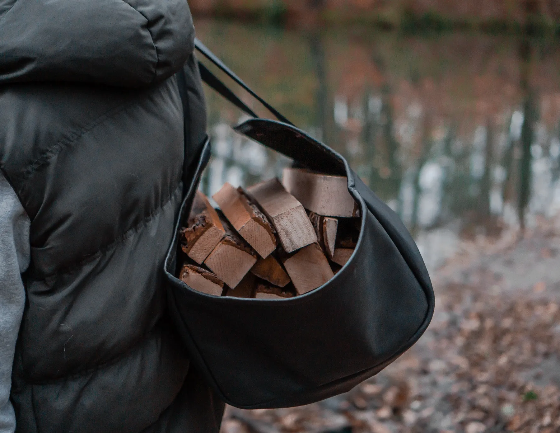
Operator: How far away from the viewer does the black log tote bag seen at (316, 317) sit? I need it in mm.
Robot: 1059 millimetres
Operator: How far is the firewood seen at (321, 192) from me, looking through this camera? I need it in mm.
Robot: 1203 millimetres
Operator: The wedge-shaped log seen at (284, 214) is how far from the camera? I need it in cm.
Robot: 117.1 centimetres
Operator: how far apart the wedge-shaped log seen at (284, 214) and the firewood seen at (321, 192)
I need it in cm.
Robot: 6.9 centimetres
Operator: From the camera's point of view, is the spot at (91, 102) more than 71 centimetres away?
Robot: Yep
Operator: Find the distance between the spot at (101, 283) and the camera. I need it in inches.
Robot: 41.8 inches
